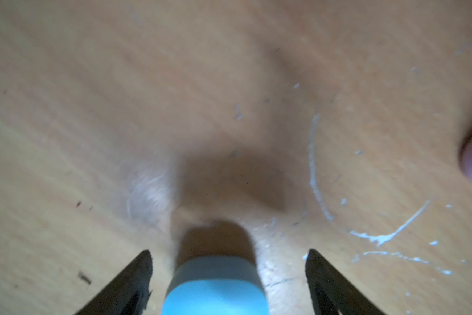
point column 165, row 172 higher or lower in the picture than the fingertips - Higher.
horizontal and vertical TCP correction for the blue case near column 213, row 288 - Left: 0.2 inches; down: 0.5 inches.
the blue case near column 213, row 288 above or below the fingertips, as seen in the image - Below.
